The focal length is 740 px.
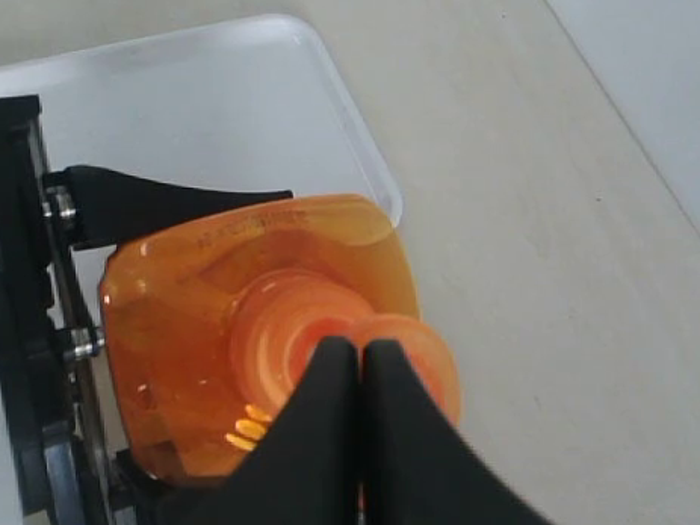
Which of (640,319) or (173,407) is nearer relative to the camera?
(173,407)

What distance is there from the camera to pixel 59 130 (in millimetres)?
448

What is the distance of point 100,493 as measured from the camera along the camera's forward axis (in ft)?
0.683

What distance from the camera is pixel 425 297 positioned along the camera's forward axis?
1.409 feet

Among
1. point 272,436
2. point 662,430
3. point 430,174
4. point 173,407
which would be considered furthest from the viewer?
point 430,174

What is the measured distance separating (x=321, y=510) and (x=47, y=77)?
0.454 meters

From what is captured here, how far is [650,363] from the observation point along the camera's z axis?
42.8 cm

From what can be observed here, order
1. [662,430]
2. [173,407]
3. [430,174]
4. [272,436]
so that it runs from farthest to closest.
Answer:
1. [430,174]
2. [662,430]
3. [173,407]
4. [272,436]

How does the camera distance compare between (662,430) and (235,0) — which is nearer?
(662,430)

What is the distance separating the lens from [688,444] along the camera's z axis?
0.409 meters

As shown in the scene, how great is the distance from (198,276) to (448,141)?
325 millimetres

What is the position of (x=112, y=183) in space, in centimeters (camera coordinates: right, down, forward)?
(-6.4, -2.1, 20.0)

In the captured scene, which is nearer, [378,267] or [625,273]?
[378,267]

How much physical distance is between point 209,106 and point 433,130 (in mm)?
145

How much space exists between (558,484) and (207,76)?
31.9 cm

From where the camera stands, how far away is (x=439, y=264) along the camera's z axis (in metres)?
0.440

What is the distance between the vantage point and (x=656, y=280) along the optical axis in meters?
0.454

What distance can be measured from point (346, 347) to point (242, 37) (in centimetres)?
42.5

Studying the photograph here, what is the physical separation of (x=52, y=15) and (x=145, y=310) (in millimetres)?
378

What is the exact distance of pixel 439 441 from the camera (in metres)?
0.088

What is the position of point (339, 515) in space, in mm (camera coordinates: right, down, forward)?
(-1, 24, 74)

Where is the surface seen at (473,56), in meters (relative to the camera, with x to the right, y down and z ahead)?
(0.088, -0.146, 0.519)

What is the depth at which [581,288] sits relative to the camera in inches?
17.53
